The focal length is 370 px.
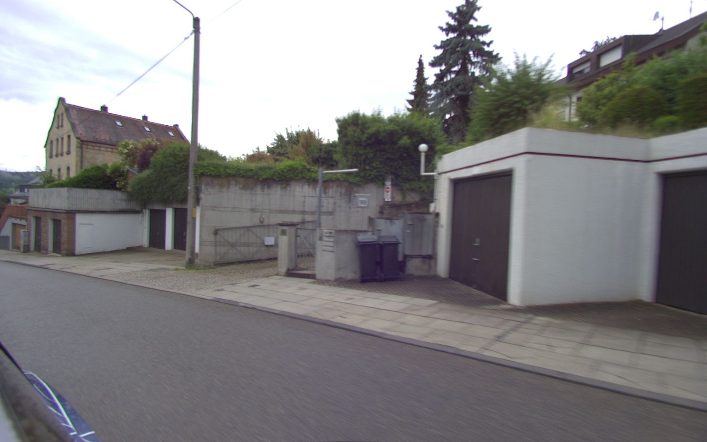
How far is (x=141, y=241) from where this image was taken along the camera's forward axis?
23.5m

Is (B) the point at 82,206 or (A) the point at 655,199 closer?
(A) the point at 655,199

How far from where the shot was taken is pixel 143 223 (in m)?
23.5

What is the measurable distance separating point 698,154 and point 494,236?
316 cm

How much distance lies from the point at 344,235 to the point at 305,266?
63.2 inches

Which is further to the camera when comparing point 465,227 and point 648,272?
point 465,227

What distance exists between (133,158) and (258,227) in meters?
20.8

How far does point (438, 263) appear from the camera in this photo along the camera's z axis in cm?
892

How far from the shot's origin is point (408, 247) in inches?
346

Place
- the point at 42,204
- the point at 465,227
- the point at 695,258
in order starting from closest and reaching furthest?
the point at 695,258, the point at 465,227, the point at 42,204

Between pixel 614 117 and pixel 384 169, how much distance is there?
21.9ft

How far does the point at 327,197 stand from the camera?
42.1 ft

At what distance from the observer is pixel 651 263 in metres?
6.21

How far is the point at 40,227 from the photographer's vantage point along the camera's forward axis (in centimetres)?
2451

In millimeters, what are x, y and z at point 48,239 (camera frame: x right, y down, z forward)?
(-18476, 1184, 22658)

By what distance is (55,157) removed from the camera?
38.6 metres

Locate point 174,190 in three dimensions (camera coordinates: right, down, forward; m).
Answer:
(-9.57, -1.54, 20.23)

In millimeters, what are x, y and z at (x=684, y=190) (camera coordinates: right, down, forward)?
(5355, -450, 5845)

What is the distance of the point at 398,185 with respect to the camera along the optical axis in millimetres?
13232

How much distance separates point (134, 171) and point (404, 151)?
19.4 meters

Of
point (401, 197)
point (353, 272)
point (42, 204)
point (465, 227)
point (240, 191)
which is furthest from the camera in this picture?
point (42, 204)

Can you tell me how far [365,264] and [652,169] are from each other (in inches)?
216

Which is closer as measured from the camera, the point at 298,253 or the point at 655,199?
the point at 655,199
